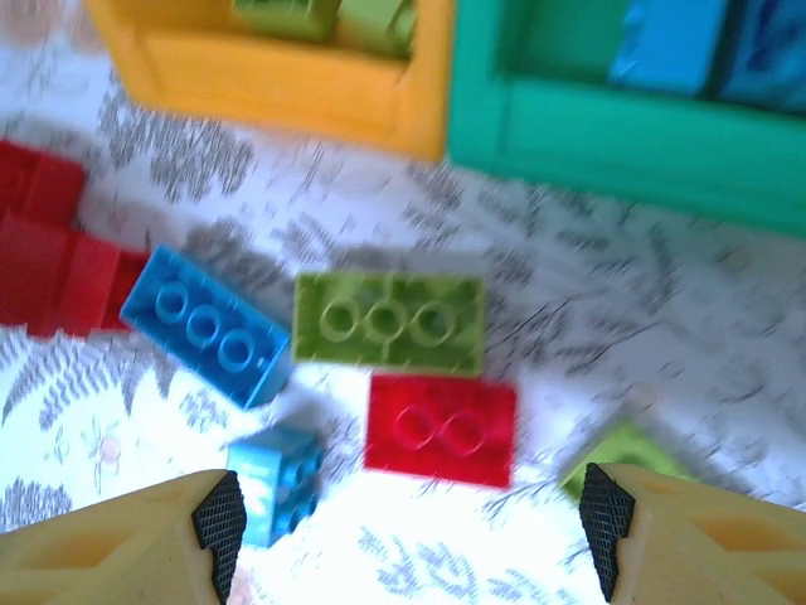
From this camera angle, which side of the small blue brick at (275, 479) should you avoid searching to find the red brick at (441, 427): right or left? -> Left.
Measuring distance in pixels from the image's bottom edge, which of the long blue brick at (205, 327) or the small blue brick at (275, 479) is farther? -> The long blue brick.
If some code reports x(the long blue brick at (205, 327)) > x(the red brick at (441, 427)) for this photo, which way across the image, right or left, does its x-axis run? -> Left.
